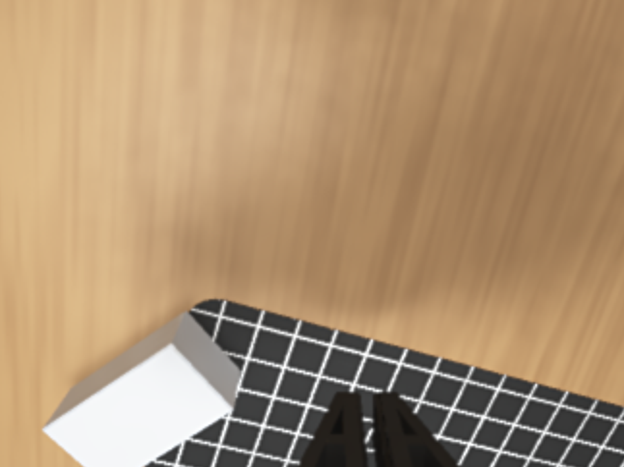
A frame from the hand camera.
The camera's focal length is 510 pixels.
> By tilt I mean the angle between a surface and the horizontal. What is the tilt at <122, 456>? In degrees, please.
around 0°
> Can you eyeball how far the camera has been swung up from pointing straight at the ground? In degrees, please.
around 19°
